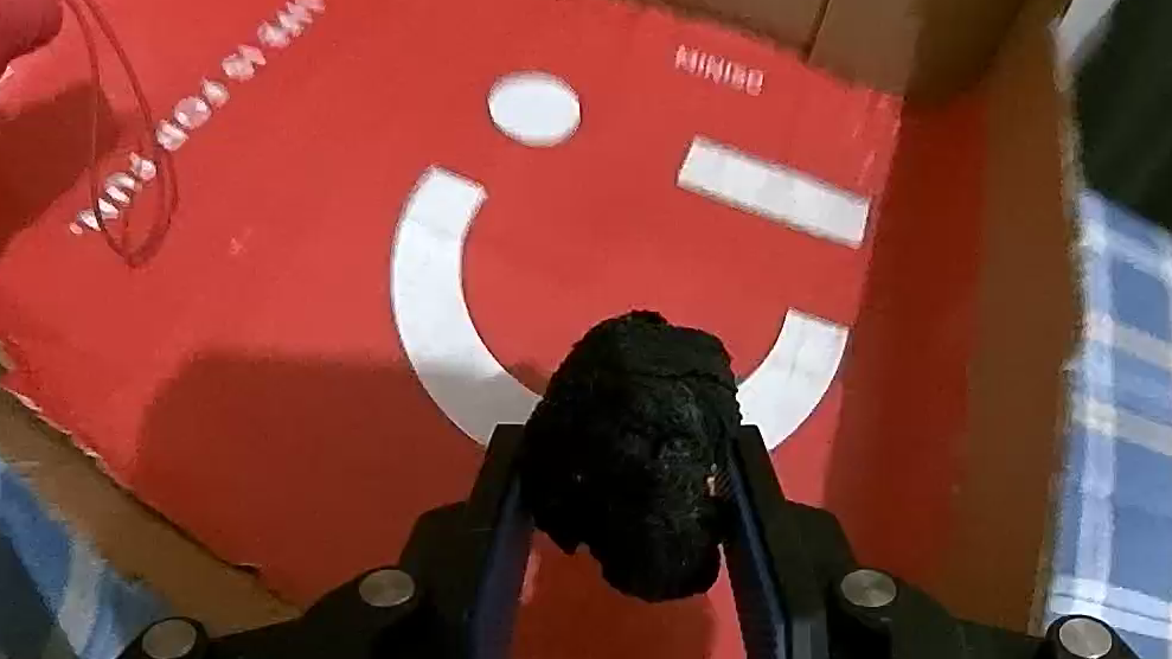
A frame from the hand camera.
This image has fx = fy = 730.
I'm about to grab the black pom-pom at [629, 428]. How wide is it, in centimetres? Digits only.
3.0

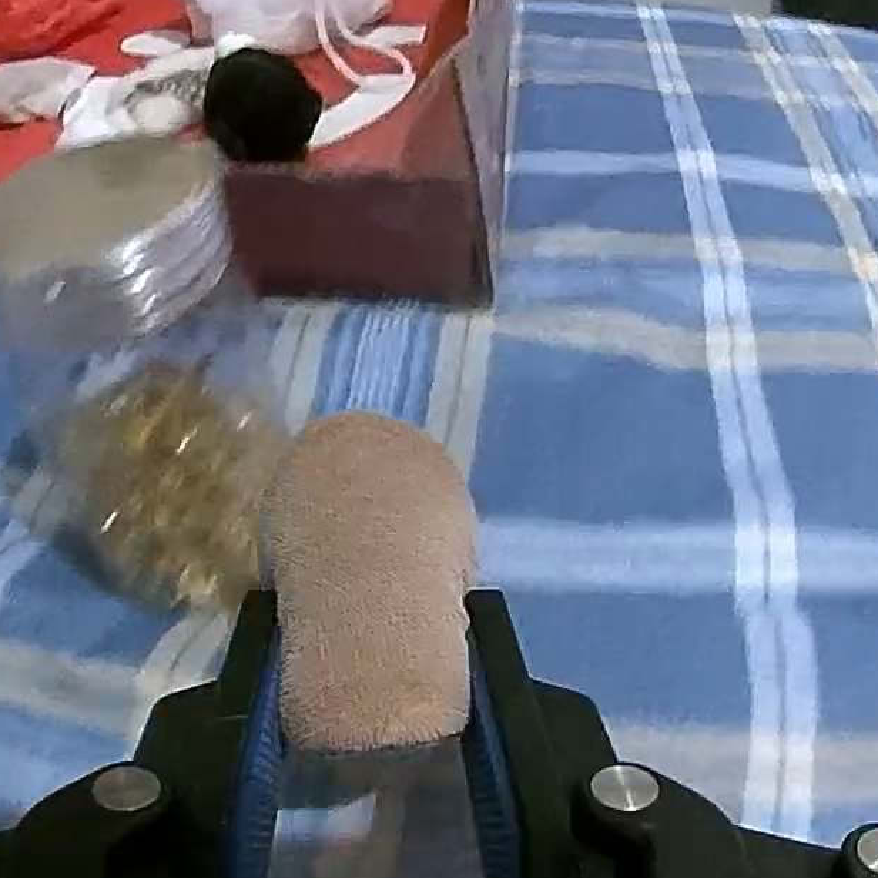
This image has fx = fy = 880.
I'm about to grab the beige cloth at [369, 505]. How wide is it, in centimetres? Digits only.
2.5

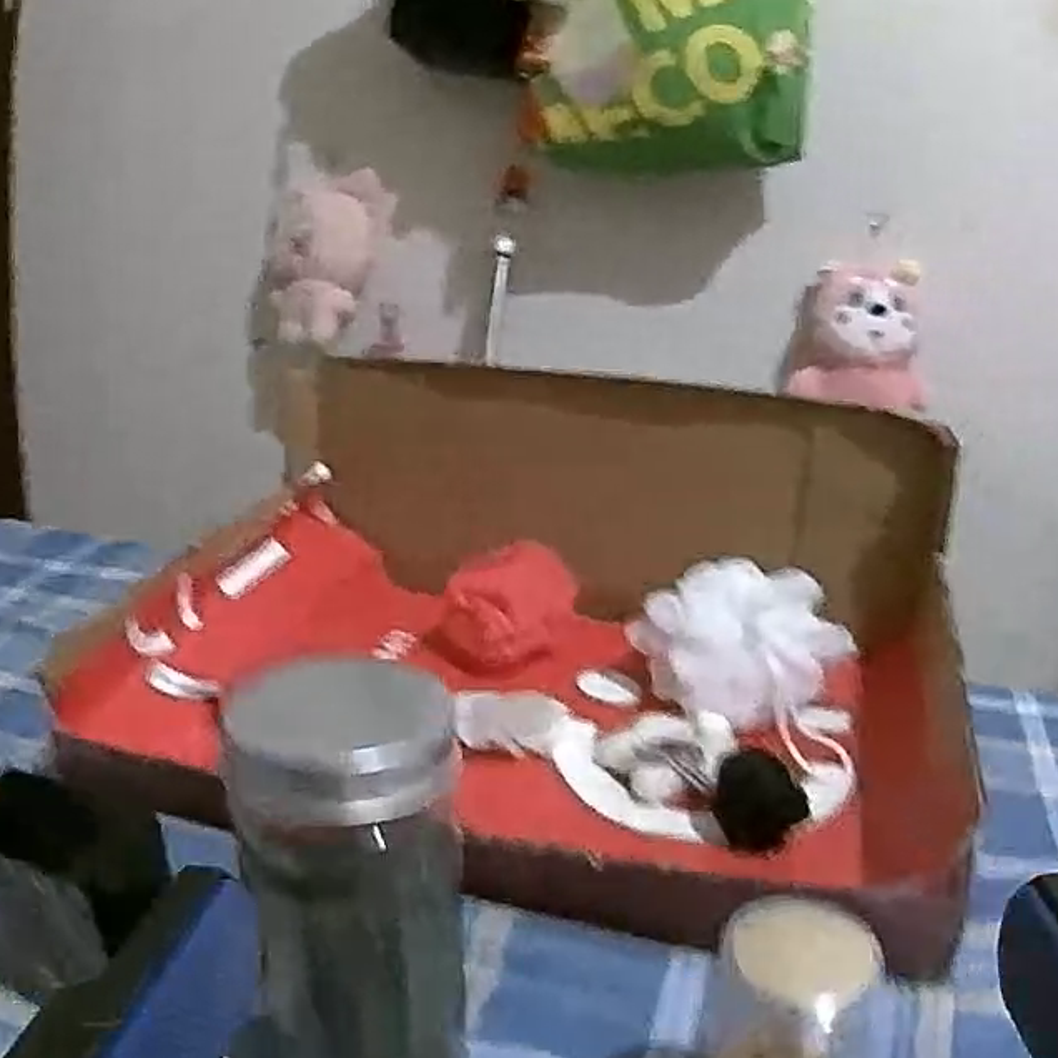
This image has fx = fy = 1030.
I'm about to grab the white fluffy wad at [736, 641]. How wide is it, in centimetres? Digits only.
9.3

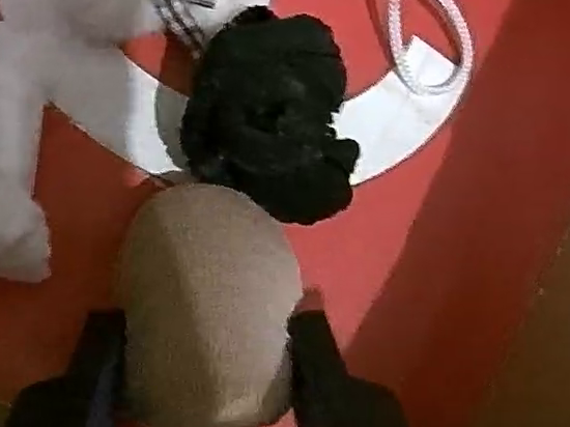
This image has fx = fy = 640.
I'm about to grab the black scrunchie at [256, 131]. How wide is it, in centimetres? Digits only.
2.8

